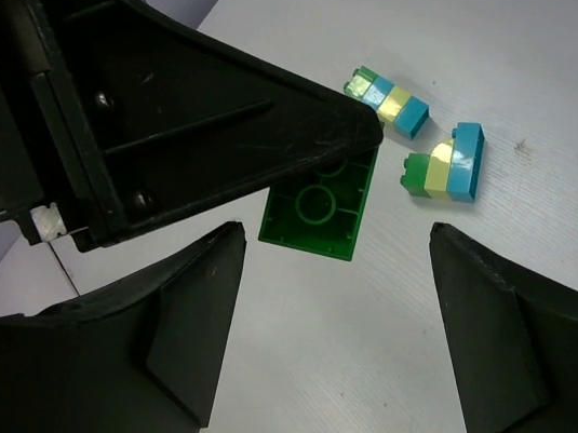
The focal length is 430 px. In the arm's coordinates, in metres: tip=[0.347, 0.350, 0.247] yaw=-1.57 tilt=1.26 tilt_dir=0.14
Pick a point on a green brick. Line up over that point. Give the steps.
Green brick: pixel (313, 211)
Spot straight below the gripper: (335, 231)
Gap right in the image ≈ -0.002 m
Gap up in the image ≈ 0.004 m
Image right, in the arm's axes = (cos(yaw), sin(yaw)) = (cos(-1.57), sin(-1.57)) = (0.001, -1.000)
Image up, in the arm's axes = (-sin(yaw), cos(yaw)) = (1.000, 0.001)
Move = gap right * image right + gap up * image up = -0.002 * (0.001, -1.000) + 0.004 * (1.000, 0.001) = (0.004, 0.002) m
New position = tip + move = (0.347, 0.350) + (0.004, 0.002) = (0.351, 0.352) m
Distance to move = sqrt(0.004^2 + 0.002^2) = 0.004 m
Already lined up (within 0.02 m)? 0.004 < 0.02, so yes
